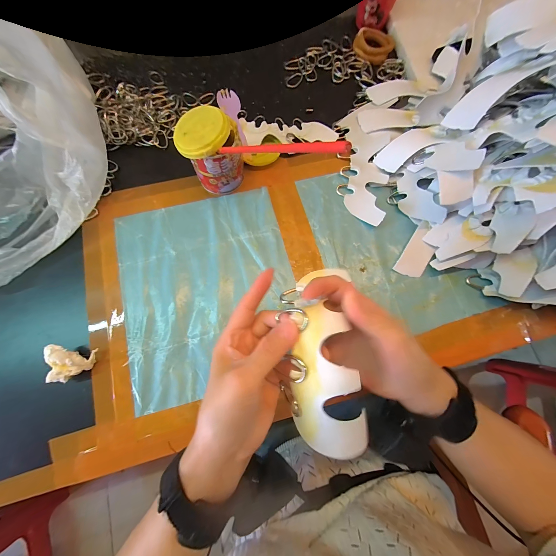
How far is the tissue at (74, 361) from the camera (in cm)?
25.9
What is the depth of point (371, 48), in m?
0.40
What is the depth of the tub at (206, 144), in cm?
29.5
